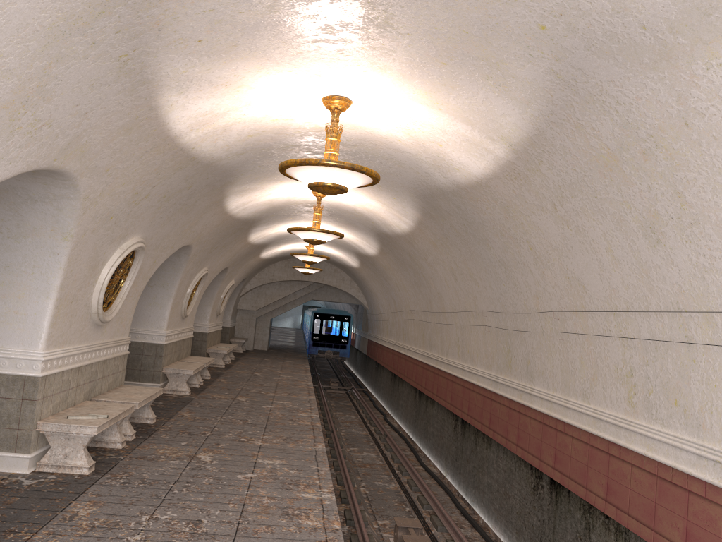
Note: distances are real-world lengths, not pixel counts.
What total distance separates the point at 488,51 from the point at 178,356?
37.3 feet

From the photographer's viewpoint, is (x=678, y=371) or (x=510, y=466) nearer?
(x=678, y=371)

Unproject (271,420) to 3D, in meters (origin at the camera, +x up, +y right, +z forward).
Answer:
(-2.53, -1.51, 10.62)

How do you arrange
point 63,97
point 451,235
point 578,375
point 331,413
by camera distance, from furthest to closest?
point 331,413 → point 451,235 → point 578,375 → point 63,97

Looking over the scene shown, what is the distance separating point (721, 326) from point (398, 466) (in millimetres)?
9127

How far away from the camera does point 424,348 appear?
47.9ft

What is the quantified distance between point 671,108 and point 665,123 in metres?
0.15

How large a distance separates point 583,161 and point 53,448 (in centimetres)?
586

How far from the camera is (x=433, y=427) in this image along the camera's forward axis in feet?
44.1

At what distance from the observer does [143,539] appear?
4.91 metres

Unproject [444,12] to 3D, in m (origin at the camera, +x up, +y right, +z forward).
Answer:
(1.71, 0.55, 4.15)

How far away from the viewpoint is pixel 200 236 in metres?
11.3

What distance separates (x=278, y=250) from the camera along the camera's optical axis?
2093 centimetres

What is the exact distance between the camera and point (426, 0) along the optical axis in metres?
4.06

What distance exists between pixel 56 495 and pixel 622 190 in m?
5.58

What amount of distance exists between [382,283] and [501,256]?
10904mm

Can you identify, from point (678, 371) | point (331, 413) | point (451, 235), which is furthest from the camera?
point (331, 413)

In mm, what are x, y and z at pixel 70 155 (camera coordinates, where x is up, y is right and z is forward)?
(927, -2334, 5029)

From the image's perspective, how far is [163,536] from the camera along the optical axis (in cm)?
501

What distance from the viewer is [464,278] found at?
399 inches

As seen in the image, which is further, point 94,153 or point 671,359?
point 94,153

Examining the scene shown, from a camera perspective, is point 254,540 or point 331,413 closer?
point 254,540

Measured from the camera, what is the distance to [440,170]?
742cm
